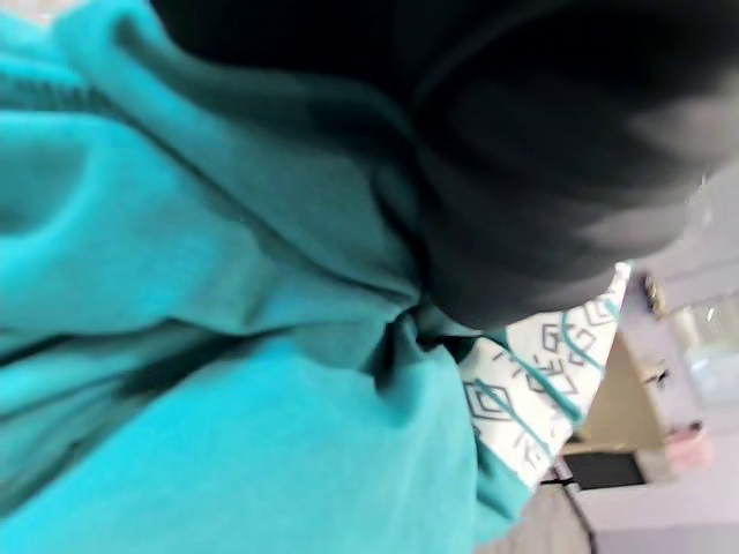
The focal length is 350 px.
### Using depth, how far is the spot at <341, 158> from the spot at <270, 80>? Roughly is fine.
2 centimeters

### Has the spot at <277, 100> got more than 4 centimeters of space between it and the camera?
yes

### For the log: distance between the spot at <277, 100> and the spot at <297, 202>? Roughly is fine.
2 centimeters

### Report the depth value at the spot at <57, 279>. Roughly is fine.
6 centimeters

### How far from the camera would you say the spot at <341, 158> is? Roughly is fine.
8 centimeters

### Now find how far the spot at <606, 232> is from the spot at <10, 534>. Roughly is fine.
14 centimeters

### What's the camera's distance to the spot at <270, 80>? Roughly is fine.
7 centimeters

